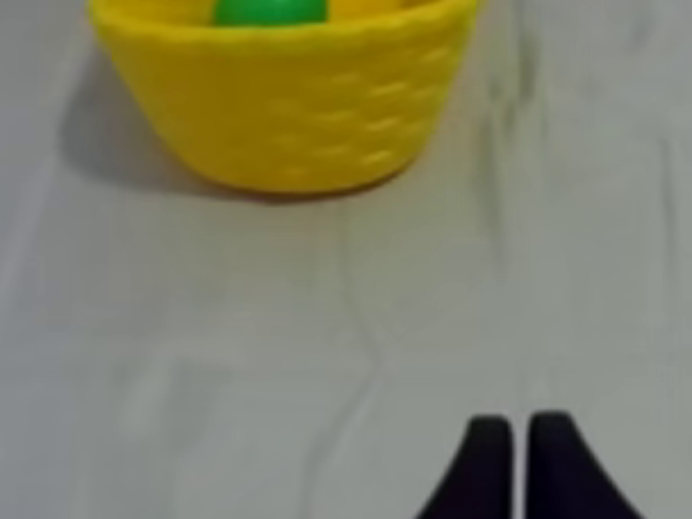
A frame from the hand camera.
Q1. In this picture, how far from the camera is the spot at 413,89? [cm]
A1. The depth is 41.6 cm.

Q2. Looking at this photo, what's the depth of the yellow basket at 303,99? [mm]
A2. It's 404 mm away.

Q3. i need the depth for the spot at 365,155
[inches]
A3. Somewhere near 17.5 in.

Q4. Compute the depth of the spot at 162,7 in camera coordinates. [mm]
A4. Depth: 495 mm.

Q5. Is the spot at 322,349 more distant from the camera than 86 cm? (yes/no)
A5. No.

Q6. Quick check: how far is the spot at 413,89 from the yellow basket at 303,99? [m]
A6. My estimate is 0.053 m.

